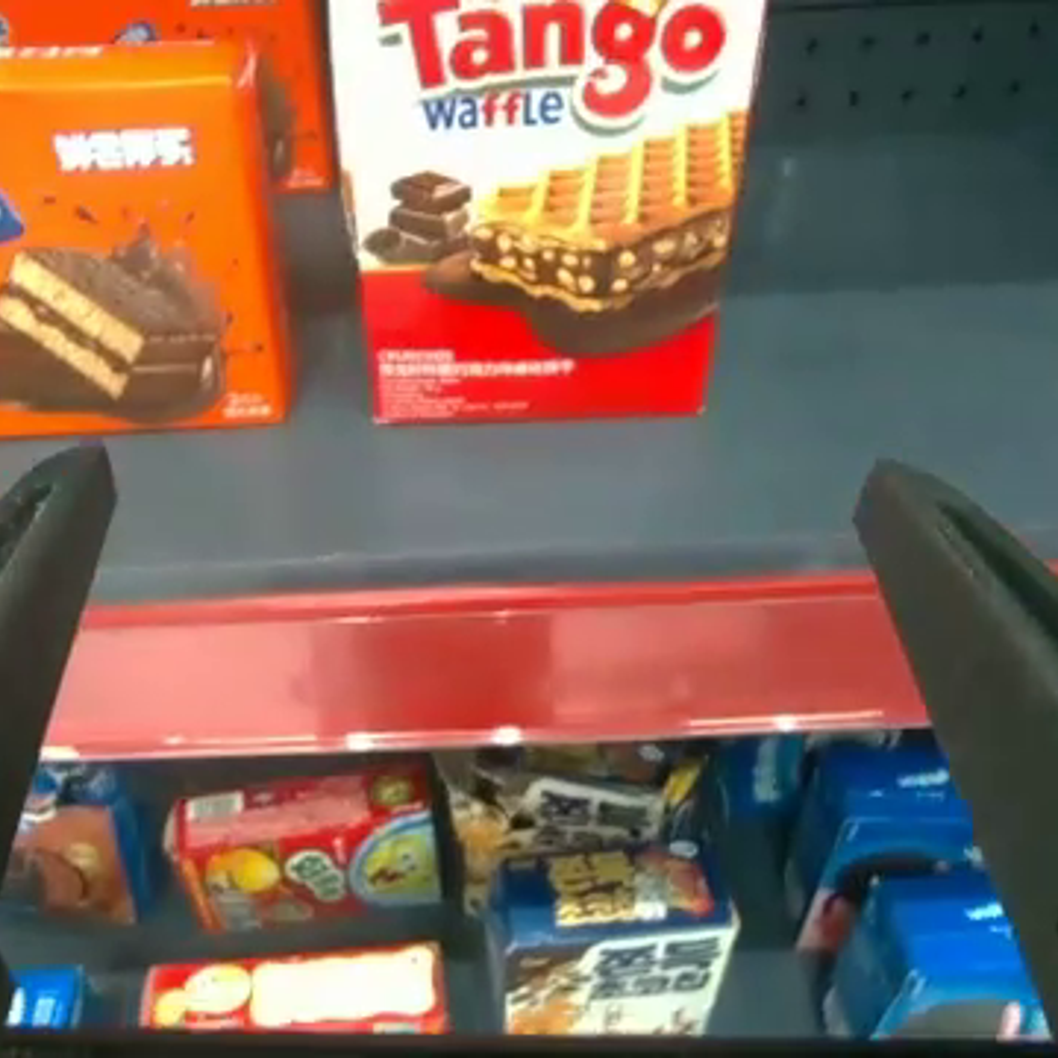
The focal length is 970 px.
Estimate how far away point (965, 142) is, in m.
0.441
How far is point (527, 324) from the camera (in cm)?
26.7
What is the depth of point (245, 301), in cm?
26.6
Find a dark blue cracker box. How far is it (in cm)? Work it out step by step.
Pixel: (606, 915)
Opposite edges: (489, 937), (733, 937)
Apparent size = 733 - 489 = 244 px
Physical size ≈ 11.2 cm
Distance = focal length * physical size / apparent size = 970 * 11.2 / 244 = 44.5 cm
